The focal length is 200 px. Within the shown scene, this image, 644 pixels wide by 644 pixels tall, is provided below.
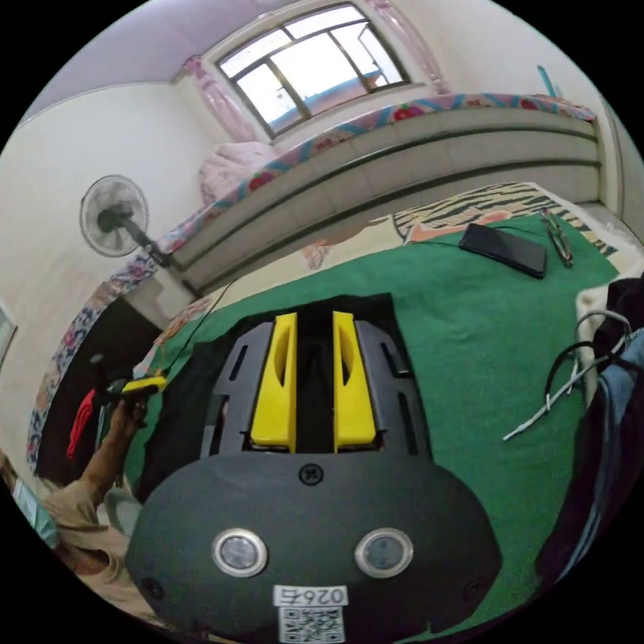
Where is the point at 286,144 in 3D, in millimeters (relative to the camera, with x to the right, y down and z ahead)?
(-504, -2592, 2243)

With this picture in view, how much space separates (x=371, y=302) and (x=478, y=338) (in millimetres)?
198

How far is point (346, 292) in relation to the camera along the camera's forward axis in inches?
19.10

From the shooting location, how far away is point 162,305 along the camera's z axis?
4.610 ft

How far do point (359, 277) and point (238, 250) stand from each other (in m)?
1.23

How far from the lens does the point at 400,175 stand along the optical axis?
35.37 inches

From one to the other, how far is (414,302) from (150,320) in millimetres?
1740

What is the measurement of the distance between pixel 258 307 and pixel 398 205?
0.99 meters

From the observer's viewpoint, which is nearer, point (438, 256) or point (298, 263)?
point (438, 256)

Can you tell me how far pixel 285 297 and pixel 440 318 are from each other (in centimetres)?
43.8

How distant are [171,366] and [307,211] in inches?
45.24

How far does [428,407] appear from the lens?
248 millimetres

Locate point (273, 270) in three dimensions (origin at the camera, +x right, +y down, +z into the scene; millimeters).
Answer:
(-205, -221, 833)

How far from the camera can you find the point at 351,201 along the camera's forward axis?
106.8 centimetres

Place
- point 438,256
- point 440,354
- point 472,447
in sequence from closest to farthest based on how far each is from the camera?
1. point 472,447
2. point 440,354
3. point 438,256

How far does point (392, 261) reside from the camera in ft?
1.53

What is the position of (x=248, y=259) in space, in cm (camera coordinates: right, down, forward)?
(-56.2, -47.9, 144.7)

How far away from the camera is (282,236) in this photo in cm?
129.6

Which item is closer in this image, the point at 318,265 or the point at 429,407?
the point at 429,407

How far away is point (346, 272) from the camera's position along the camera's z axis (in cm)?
54.1

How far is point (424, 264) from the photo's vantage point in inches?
15.93

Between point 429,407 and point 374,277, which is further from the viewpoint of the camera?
point 374,277

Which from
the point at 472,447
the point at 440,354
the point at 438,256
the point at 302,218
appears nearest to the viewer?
the point at 472,447
